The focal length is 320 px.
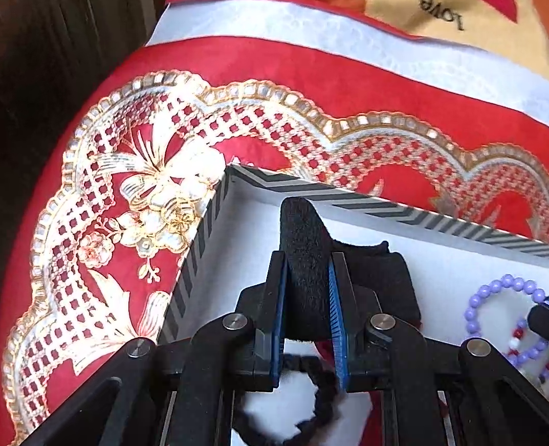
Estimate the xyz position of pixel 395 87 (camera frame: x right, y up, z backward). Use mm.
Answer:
(92, 103, -213)

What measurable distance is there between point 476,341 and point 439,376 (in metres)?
0.01

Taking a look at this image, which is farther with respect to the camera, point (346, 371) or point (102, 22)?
point (102, 22)

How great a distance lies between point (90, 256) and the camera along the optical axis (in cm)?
18.3

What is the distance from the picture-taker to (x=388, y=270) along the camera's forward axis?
14.6 centimetres

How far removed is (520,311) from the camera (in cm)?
18.6

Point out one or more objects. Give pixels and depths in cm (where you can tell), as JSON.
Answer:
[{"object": "red cloth", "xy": [259, 73], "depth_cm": 20.7}, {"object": "black fuzzy band", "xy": [310, 242]}]

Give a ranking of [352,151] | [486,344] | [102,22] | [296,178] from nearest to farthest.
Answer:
[486,344] → [296,178] → [352,151] → [102,22]

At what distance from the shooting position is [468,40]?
21.1 centimetres

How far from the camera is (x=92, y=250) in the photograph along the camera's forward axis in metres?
0.18

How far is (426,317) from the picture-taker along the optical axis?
0.18m

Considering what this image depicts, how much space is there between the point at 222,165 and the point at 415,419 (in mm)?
186

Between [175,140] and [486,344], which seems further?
[175,140]

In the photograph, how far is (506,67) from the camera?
20.4 cm

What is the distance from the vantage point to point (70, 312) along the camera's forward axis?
6.58 inches

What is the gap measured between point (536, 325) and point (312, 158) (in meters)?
0.18

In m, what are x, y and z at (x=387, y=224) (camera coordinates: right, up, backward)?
(0.072, -0.002, -0.194)

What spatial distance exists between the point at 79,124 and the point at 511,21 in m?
0.43
